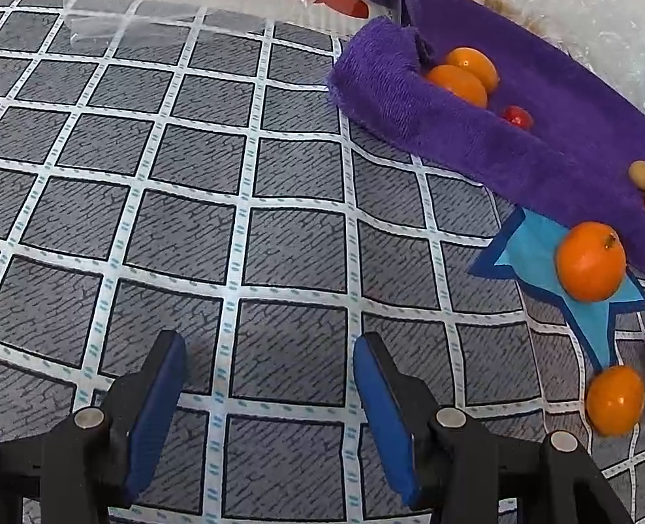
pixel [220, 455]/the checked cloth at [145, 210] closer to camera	pixel [220, 455]
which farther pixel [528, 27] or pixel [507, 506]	pixel [528, 27]
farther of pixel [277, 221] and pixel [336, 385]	pixel [277, 221]
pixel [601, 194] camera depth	0.190 m
